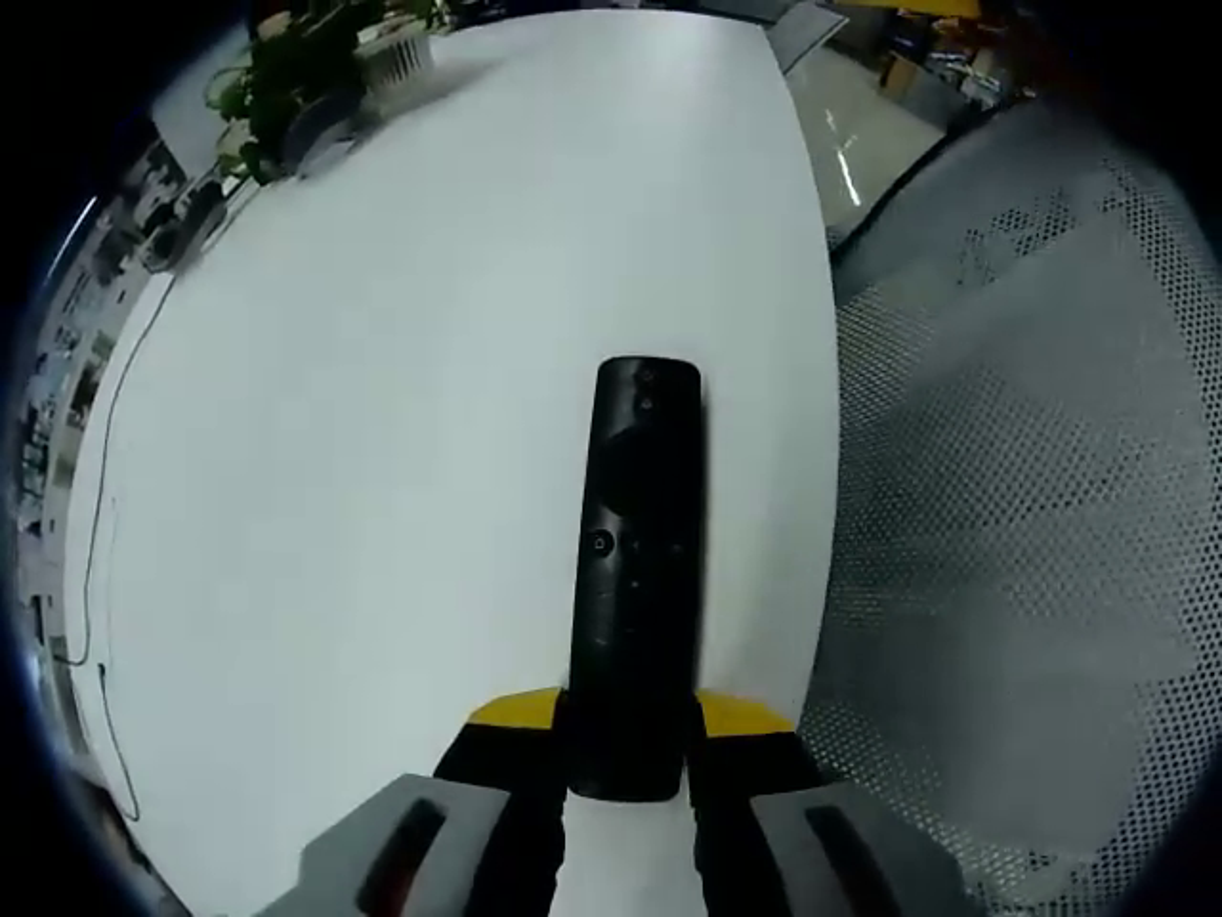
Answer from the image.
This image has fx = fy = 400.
> More than 50 millimetres wide: is that true of the long black remote control? Return a boolean.
False
> Which of these two is further from the camera: the long black remote control, the white table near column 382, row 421?
white table
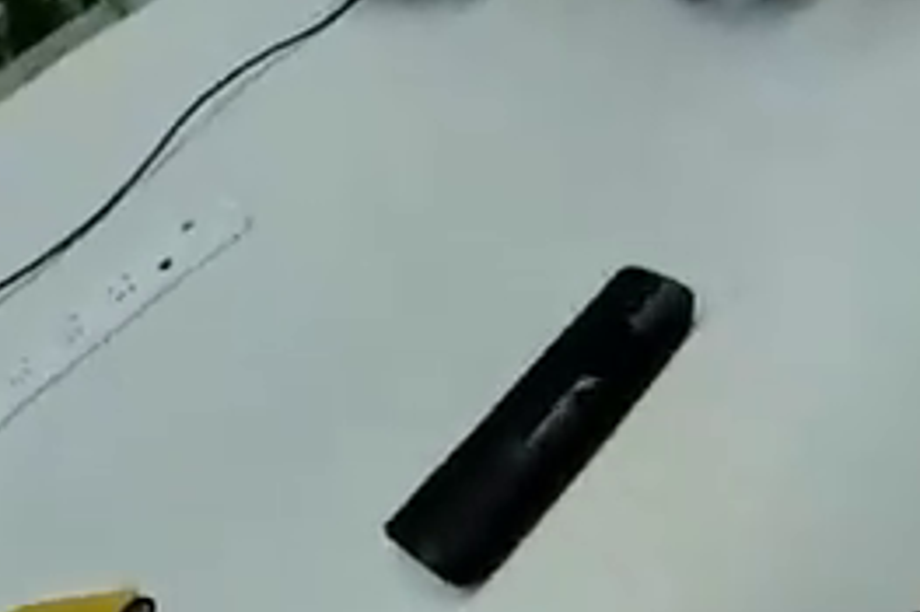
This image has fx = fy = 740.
> More than 96 millimetres wide: is that true of the black remote control? Return a boolean.
False
> Which of these two is further from the camera: the white power strip, the black remote control?
white power strip
